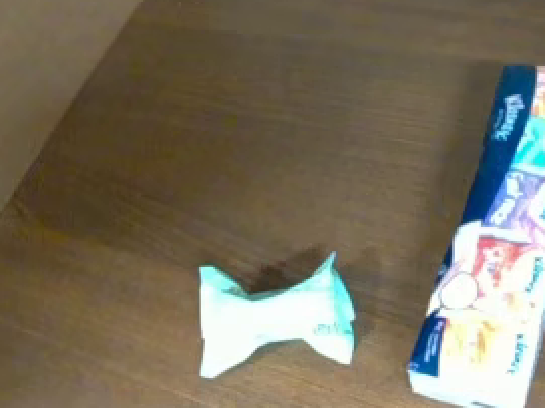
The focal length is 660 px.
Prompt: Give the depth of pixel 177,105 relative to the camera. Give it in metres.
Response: I'd say 0.684 m.

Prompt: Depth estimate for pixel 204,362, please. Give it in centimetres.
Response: 49.6 cm from the camera.

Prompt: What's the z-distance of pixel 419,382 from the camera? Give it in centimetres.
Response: Roughly 42.0 cm from the viewpoint.

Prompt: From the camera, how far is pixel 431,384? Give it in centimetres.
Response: 41.5 cm, roughly.

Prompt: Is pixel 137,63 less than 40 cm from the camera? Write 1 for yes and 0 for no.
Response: 0

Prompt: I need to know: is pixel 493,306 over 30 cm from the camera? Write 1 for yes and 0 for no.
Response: 1

